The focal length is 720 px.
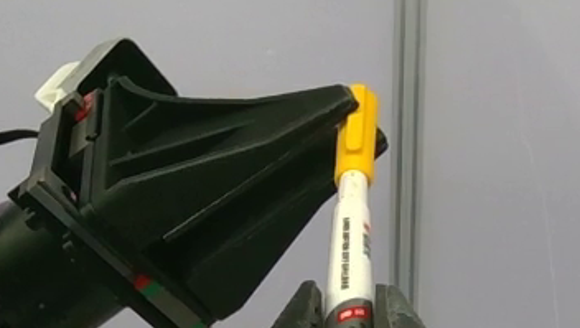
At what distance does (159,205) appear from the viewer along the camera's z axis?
219 mm

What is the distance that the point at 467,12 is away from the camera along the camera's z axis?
87.5 cm

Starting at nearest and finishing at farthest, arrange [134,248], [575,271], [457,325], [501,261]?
[134,248]
[575,271]
[501,261]
[457,325]

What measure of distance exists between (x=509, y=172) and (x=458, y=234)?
11.4cm

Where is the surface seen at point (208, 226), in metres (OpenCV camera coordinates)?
(-0.026, 0.020, 0.230)

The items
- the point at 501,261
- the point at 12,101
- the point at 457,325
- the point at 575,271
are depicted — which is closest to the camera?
the point at 12,101

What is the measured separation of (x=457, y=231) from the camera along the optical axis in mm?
903

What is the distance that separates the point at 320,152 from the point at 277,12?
61.3cm

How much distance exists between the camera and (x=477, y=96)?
2.851 ft

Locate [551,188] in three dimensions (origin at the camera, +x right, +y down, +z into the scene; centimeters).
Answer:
(29.9, 2.8, 79.3)

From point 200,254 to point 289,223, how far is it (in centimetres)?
3.0

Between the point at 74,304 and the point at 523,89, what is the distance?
0.676 metres

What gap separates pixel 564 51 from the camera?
77.4 cm

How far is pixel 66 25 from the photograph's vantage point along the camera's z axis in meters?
0.688

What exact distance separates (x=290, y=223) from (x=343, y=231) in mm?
61

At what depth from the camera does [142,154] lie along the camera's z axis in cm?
23.7

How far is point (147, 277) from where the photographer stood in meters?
0.230

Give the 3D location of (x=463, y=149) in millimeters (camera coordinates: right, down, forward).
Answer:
(221, -19, 891)

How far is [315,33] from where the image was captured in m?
0.846

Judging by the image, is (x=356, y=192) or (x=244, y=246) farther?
(x=244, y=246)

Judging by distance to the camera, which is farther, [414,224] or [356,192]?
[414,224]

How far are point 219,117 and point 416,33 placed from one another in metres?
0.722

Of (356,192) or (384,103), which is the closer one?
(356,192)
